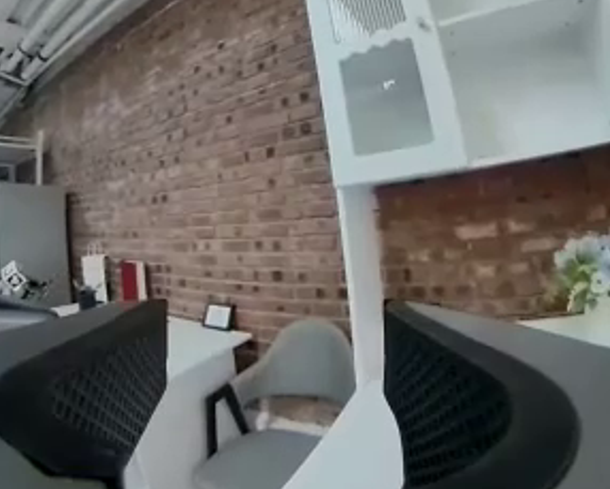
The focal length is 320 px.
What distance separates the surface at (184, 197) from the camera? 1.41 metres.
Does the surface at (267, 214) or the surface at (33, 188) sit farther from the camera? The surface at (33, 188).
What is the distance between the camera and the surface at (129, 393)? 0.08 metres.
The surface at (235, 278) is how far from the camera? 1.34 metres.
